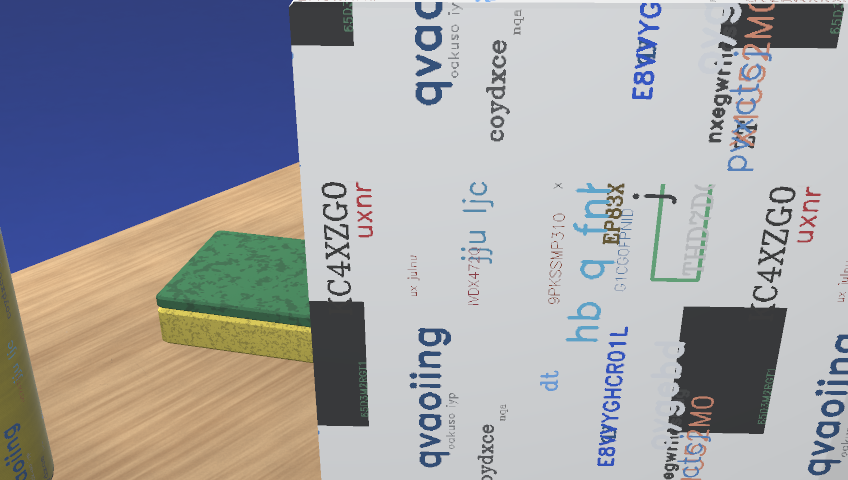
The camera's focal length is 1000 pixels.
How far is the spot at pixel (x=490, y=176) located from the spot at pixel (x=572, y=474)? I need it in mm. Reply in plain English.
The estimated distance from the spot at pixel (x=572, y=474) to the spot at pixel (x=490, y=176) is 74 millimetres.
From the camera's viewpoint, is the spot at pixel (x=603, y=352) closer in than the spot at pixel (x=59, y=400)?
yes
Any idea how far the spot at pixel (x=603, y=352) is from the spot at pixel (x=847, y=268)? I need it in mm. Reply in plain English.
The real-world distance between the spot at pixel (x=603, y=352) and the spot at pixel (x=847, y=268) is approximately 49 millimetres.
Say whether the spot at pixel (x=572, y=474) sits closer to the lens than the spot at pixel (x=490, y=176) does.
no
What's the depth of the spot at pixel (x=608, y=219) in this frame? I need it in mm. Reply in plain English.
The estimated depth of the spot at pixel (x=608, y=219) from the camera is 190 millimetres.
